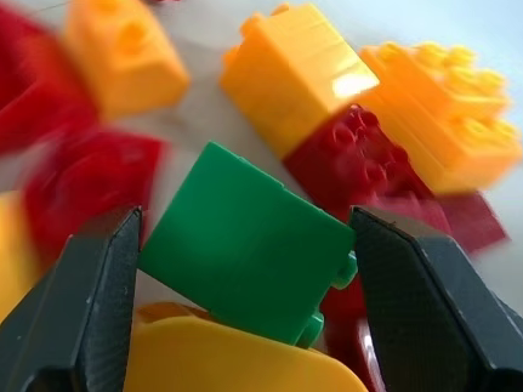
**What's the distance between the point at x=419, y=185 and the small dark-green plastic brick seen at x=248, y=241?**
approx. 0.082 m

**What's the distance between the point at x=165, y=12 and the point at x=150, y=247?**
approx. 0.106 m

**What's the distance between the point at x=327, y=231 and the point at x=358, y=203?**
approx. 0.054 m

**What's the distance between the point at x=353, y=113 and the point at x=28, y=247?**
approx. 0.109 m

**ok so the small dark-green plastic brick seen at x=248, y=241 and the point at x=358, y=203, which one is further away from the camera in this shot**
the point at x=358, y=203

